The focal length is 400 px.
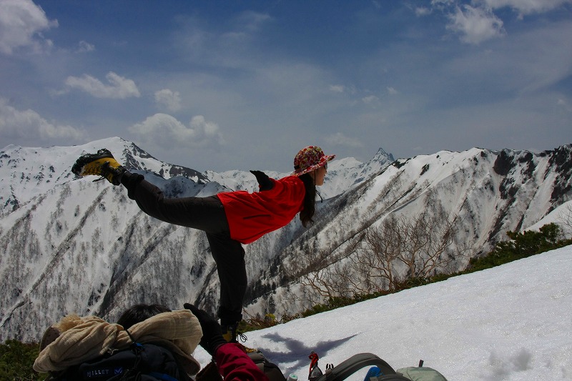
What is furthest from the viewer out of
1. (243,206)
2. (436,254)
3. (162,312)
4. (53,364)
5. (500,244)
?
(436,254)

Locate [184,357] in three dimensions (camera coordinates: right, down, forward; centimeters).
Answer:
(-62, 102, 241)

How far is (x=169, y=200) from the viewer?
4.44m

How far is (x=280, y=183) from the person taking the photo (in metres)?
4.87

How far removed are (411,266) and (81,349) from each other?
12.3 m

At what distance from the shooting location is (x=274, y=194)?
4.71m

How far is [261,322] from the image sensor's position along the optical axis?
7.96 metres

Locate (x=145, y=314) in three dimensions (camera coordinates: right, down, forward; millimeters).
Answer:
(-929, 818, 2613)

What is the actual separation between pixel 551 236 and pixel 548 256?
3.58 m

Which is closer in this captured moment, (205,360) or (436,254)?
(205,360)

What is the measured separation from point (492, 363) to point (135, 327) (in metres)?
2.66

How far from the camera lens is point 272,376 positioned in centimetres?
307

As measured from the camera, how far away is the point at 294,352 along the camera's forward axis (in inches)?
185

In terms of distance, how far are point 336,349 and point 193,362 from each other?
226cm

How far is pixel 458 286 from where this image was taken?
221 inches

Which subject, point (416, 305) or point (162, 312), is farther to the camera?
point (416, 305)

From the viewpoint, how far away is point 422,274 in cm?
1266

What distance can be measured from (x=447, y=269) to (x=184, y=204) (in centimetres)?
7423

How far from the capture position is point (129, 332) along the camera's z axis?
2.28 meters

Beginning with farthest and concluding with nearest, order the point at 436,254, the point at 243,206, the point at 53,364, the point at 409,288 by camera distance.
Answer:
the point at 436,254 > the point at 409,288 > the point at 243,206 > the point at 53,364

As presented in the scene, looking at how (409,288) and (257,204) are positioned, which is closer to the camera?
(257,204)

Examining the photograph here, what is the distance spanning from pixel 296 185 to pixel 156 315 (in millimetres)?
2931

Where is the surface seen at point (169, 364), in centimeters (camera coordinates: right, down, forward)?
(-65, 97, 221)
